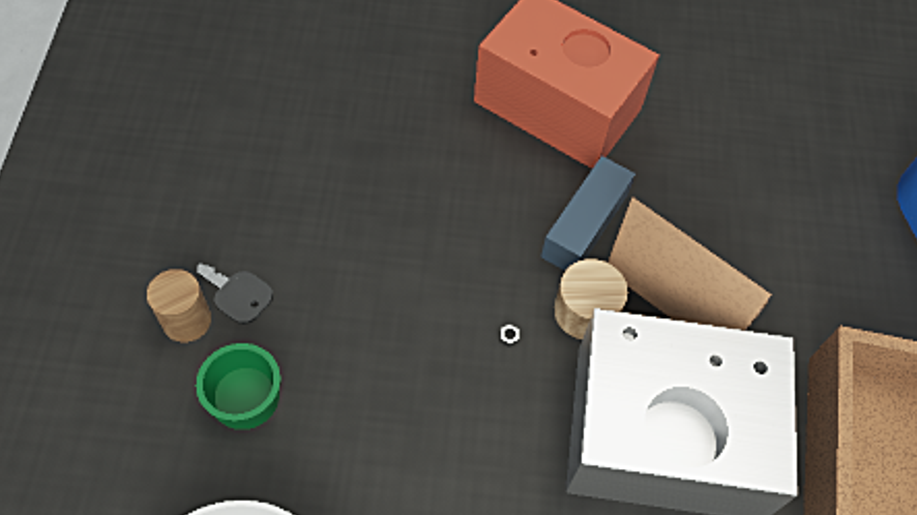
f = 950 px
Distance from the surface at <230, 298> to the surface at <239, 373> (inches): 2
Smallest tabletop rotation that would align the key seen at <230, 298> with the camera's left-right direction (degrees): 36
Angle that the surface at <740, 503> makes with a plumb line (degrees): 0
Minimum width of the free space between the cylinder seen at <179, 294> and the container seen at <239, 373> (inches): 1
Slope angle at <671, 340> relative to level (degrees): 0
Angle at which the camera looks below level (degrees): 61
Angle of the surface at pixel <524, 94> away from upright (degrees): 0
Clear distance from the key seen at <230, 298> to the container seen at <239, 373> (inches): 1
